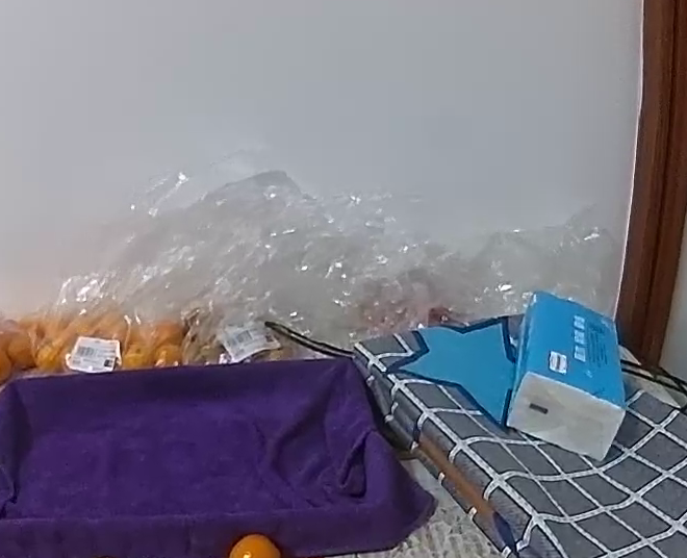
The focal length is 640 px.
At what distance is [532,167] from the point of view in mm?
733

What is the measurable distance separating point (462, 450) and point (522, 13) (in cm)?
50.4

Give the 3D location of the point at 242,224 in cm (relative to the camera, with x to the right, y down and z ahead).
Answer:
(-10.9, -6.1, 69.2)

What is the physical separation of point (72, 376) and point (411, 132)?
0.44 metres

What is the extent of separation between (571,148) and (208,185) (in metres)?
0.42

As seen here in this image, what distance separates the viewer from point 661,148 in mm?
698

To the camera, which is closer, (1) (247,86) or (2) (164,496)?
(2) (164,496)

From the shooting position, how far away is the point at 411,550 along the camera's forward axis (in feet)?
1.31

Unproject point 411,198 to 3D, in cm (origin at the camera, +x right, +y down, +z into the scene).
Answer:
(7.7, -9.3, 72.9)

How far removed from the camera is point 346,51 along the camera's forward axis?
2.192ft

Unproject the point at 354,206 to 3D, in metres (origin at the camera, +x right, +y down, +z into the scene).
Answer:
(0.012, -0.081, 0.714)

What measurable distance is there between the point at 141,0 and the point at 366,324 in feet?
1.39

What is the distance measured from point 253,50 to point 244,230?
0.651 feet

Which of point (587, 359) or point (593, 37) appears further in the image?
point (593, 37)

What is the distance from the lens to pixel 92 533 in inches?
14.63

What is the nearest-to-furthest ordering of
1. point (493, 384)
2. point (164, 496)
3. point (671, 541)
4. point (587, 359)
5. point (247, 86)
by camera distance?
point (671, 541)
point (164, 496)
point (587, 359)
point (493, 384)
point (247, 86)

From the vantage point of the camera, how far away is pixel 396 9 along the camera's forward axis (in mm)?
658

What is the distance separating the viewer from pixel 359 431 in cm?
47.5

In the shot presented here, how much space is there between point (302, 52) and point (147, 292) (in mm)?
306

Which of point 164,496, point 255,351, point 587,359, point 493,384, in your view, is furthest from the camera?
point 255,351

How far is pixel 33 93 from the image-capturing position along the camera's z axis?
0.63m

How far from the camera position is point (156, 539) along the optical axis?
0.38 meters
